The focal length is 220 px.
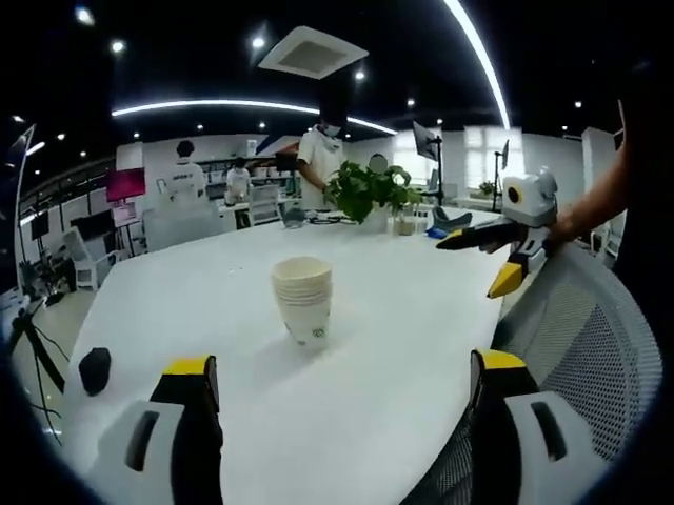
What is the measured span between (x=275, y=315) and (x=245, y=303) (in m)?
0.084

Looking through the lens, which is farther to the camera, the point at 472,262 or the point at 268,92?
the point at 268,92

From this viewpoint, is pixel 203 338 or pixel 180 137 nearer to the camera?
pixel 203 338

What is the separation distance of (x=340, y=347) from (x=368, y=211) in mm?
689

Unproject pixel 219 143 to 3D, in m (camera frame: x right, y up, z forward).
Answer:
(-3.124, 2.757, 4.575)

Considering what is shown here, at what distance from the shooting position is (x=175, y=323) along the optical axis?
0.318 m

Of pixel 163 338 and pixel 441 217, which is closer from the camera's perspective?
pixel 163 338

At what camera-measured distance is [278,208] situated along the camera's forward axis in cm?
334.2

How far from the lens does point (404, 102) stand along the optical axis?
155.48 inches

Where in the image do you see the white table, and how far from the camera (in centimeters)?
[400,347], 28.0 centimeters

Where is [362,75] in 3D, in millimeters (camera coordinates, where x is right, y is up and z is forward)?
(358, 3042, 2941)

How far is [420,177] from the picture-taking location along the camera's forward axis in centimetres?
544.3

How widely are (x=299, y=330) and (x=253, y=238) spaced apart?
2.568 ft

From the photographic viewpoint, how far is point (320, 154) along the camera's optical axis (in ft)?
5.267

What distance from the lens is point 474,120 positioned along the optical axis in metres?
4.160

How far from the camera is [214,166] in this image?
14.902 feet

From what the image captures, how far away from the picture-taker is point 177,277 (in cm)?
52.9

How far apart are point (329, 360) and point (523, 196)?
0.334 metres
